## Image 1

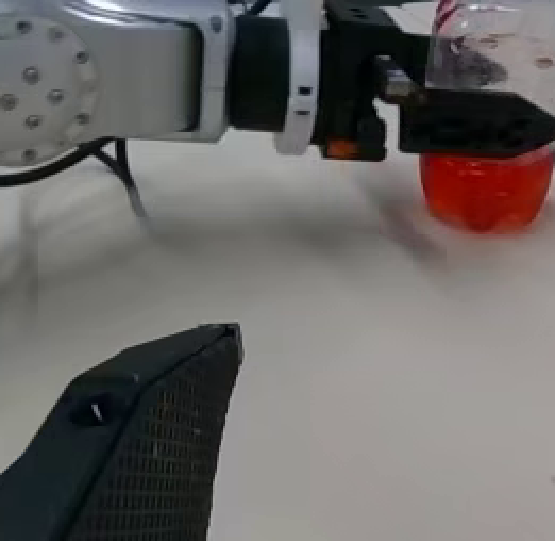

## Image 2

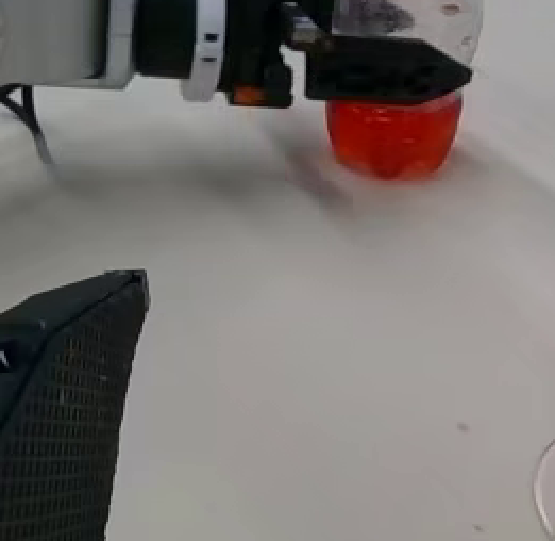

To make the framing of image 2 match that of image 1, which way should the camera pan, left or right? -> left
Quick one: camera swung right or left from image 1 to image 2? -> right
